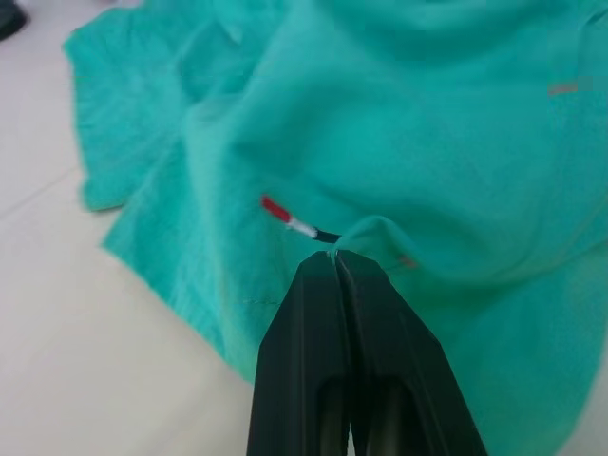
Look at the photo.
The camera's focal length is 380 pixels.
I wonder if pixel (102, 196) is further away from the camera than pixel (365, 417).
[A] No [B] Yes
B
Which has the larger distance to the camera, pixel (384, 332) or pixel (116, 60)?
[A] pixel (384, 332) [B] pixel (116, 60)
B
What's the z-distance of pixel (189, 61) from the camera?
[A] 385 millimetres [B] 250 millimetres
B
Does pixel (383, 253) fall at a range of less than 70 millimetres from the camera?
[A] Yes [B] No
B
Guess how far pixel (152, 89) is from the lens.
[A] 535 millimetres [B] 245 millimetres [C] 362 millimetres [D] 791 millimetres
B
